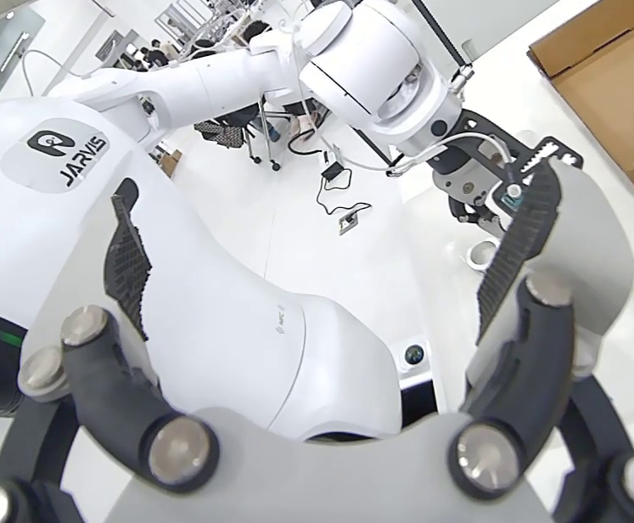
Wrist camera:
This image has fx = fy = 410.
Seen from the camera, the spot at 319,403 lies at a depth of 49.9 cm.
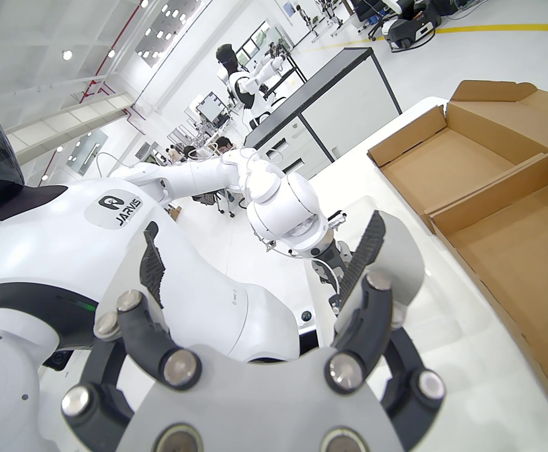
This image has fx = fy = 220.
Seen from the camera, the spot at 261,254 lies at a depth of 221.4 cm.
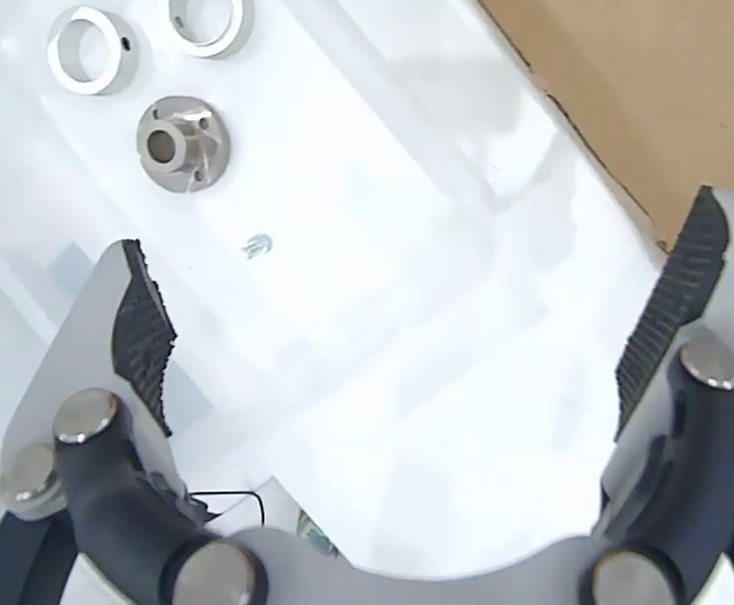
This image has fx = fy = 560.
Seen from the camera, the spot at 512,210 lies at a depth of 29.2 cm.
